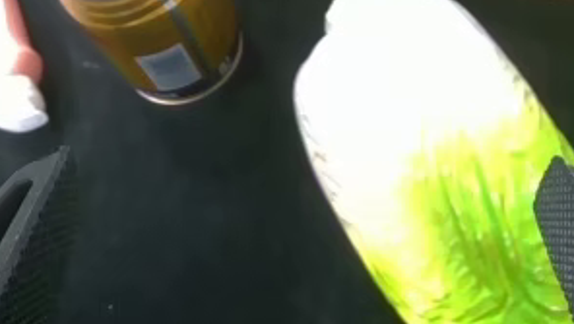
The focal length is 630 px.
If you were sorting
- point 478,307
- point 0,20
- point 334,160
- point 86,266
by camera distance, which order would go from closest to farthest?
1. point 478,307
2. point 334,160
3. point 86,266
4. point 0,20

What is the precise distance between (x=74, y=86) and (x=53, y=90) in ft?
0.04

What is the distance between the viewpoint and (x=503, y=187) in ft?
0.71

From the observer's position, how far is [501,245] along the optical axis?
21.4 cm

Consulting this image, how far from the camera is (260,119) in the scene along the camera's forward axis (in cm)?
31.0

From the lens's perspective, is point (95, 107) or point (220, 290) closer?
point (220, 290)

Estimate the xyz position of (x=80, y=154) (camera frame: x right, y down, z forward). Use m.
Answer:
(-0.106, -0.004, 0.320)

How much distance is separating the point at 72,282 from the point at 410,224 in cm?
16.7

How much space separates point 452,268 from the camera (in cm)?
21.7

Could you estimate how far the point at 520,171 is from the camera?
8.48 inches

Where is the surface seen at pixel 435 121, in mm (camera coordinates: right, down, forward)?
(51, -14, 222)

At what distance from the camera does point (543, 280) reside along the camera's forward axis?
0.21m

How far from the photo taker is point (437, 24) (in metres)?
0.23

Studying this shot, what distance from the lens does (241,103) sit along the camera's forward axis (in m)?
0.32

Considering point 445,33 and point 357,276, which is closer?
point 445,33

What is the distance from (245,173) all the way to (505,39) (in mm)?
138

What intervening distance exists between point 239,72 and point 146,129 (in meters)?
0.06

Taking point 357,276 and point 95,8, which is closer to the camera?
point 95,8

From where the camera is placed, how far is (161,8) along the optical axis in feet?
0.84

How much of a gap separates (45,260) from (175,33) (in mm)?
180

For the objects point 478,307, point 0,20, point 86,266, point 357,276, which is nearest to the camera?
point 478,307

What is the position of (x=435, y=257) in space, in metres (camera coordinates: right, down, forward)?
(0.051, 0.033, 0.219)

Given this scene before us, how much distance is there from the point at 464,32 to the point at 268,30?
12.2cm
